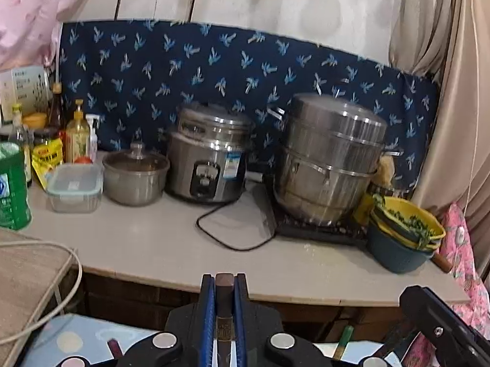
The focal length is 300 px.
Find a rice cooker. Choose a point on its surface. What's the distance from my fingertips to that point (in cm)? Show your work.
Where the fingertips would meet: pixel (223, 282), depth: about 13.1 cm
Rice cooker: pixel (210, 140), depth: about 76.6 cm
Ahead = object depth - fingertip depth = 76.6 - 13.1 = 63.5 cm
Right of the fingertips: about -3.3 cm
Down from the fingertips: about -20.2 cm
Distance = sqrt(ahead^2 + right^2 + down^2) = sqrt(63.5^2 + (-3.3)^2 + (-20.2)^2) = 66.7 cm
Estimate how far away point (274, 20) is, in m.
0.94
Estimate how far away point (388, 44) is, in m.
0.97
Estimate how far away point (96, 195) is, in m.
0.69
